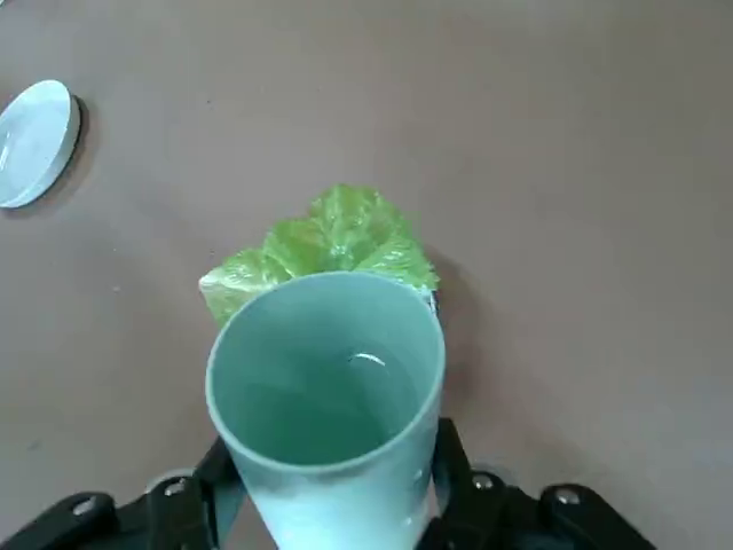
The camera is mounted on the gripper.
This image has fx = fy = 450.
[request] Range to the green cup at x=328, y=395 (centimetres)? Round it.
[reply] It's 17 centimetres away.
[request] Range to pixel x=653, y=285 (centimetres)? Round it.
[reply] It's 26 centimetres away.
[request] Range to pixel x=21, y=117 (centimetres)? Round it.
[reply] It's 58 centimetres away.
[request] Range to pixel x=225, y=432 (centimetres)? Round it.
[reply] It's 11 centimetres away.
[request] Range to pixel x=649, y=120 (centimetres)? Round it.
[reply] It's 29 centimetres away.
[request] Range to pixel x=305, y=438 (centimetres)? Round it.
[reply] It's 17 centimetres away.
